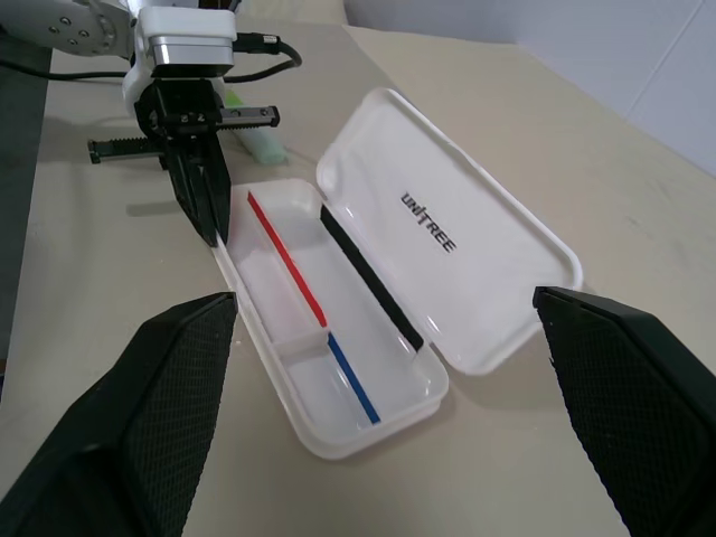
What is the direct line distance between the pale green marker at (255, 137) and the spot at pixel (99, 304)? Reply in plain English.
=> The distance from the pale green marker at (255, 137) to the spot at pixel (99, 304) is 21.6 cm.
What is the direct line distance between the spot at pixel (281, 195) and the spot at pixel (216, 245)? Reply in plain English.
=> The distance from the spot at pixel (281, 195) to the spot at pixel (216, 245) is 7.3 cm.
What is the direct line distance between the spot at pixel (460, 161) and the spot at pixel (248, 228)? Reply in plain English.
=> The distance from the spot at pixel (460, 161) to the spot at pixel (248, 228) is 15.2 cm.
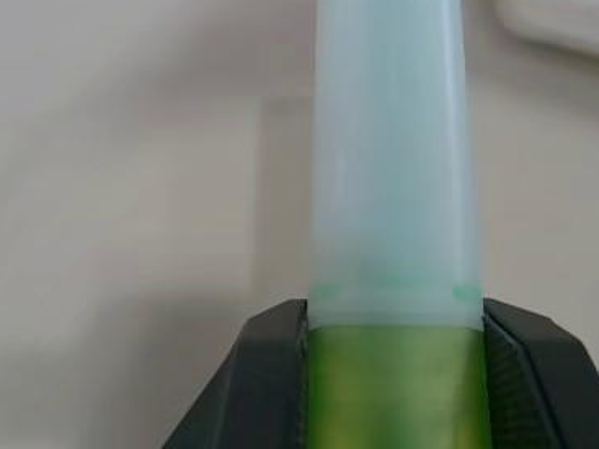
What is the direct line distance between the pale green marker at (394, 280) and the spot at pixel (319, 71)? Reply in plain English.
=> The distance from the pale green marker at (394, 280) to the spot at pixel (319, 71) is 4.7 cm.
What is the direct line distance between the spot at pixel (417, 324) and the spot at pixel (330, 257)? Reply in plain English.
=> The distance from the spot at pixel (417, 324) to the spot at pixel (330, 257) is 1.7 cm.
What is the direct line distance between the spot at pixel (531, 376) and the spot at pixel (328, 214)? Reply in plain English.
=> The distance from the spot at pixel (531, 376) to the spot at pixel (328, 214) is 4.2 cm.
